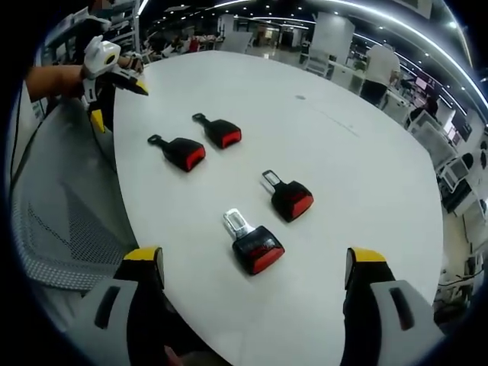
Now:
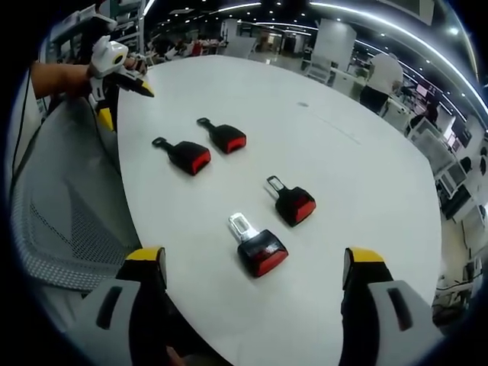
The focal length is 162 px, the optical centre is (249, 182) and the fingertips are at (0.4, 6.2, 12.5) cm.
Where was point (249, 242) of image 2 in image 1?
[244, 239]
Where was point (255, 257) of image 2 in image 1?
[250, 254]
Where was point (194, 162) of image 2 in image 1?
[189, 159]
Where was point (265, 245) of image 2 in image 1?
[261, 241]
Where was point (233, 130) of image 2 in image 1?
[228, 125]
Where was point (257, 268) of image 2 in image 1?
[252, 266]
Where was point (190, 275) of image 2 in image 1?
[186, 273]
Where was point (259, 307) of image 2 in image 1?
[256, 305]
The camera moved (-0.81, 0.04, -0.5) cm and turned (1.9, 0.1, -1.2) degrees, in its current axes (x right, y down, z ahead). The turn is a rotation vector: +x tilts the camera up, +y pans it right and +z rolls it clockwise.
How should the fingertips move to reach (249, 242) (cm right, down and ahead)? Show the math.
Match in image 1: (244, 239)
Lens distortion: small
With the camera's turn undone = (244, 239) rotated by (-1.9, -0.1, 1.2) degrees = (242, 245)
Shift in x = 242 − 249 = -7 px, too small to triangulate
Depth ≈ 19.1 cm
Right of the camera ≈ 0.1 cm
Down from the camera ≈ 7.5 cm
Offset = (right, down, depth) − fingertips = (0.1, 7.5, 19.1) − (0.4, 6.2, 12.5) = (-0.3, 1.3, 6.6) cm
Would closing now pinch that exact spot? no
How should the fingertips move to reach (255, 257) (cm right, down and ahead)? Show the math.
Match in image 1: (250, 254)
Lens distortion: small
With the camera's turn undone = (250, 254) rotated by (-1.9, -0.1, 1.2) degrees = (248, 261)
Shift in x = 248 − 255 = -7 px, too small to triangulate
Depth ≈ 17.5 cm
Right of the camera ≈ 0.7 cm
Down from the camera ≈ 8.9 cm
Offset = (right, down, depth) − fingertips = (0.7, 8.9, 17.5) − (0.4, 6.2, 12.5) = (0.3, 2.7, 5.0) cm
Would closing now pinch that exact spot? no
